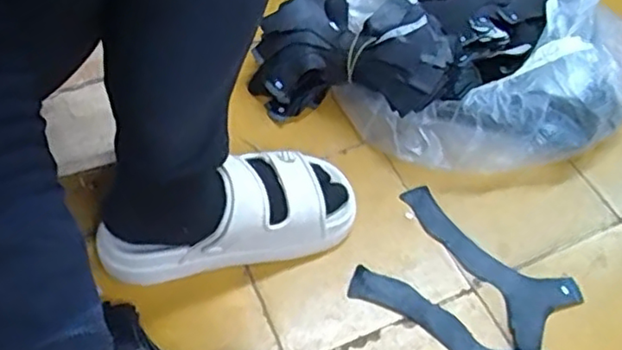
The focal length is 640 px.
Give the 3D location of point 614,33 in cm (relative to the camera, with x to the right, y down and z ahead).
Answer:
(36.0, -16.8, 75.2)

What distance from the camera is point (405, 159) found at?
711 mm

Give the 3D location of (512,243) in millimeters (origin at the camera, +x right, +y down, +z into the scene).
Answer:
(208, 69, 677)

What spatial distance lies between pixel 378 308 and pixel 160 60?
1.079 ft

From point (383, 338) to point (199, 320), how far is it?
0.569 ft

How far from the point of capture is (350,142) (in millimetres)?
737

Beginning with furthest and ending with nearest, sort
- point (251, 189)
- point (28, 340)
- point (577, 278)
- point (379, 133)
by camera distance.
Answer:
point (379, 133) > point (577, 278) > point (251, 189) > point (28, 340)

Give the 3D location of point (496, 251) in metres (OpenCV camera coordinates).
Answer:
(0.189, 0.076, 0.671)

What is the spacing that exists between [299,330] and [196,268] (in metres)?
0.113

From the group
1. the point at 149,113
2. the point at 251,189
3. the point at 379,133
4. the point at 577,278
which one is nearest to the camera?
the point at 149,113

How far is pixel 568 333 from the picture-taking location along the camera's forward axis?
0.622 meters

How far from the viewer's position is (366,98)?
73.4 centimetres

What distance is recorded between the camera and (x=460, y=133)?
2.351 feet

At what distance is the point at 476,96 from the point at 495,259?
170 mm

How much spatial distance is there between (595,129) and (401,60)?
8.51 inches

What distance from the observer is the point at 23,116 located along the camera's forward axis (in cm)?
33.5

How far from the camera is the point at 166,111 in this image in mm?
459

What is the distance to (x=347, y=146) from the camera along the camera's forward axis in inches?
28.93

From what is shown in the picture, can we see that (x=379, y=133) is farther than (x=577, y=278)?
Yes

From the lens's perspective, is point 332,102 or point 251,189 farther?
point 332,102

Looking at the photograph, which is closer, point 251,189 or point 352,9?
point 251,189

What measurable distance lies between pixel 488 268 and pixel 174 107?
36.7cm

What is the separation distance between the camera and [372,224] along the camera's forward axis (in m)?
0.679
